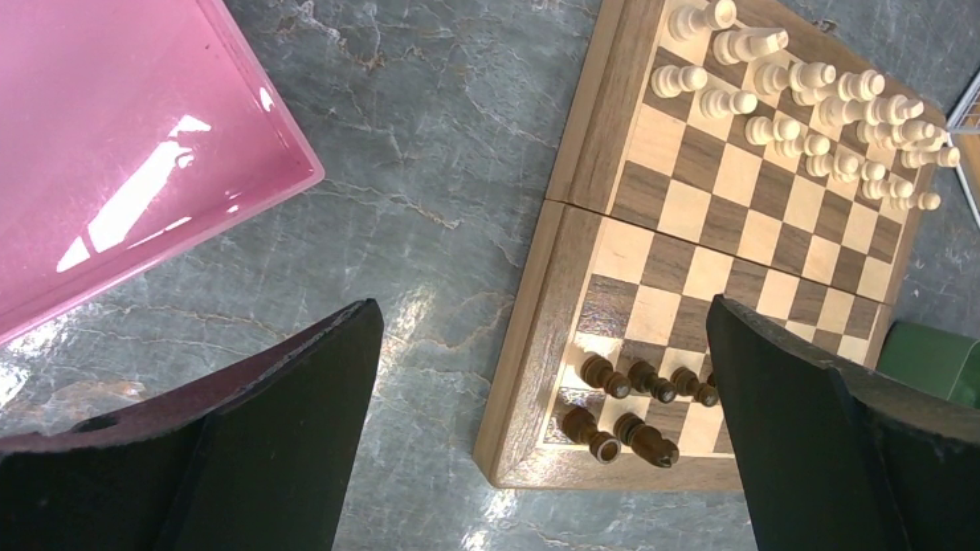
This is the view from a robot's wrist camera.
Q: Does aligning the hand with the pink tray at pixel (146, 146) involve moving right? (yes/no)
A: no
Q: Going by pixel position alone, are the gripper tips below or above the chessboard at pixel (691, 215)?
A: below
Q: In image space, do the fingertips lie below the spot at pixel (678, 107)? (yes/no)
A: yes
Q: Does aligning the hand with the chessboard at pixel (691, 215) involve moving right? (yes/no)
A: yes
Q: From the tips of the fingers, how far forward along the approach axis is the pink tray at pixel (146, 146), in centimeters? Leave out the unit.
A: 7.9
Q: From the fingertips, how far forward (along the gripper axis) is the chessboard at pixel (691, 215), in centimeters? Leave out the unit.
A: 12.4
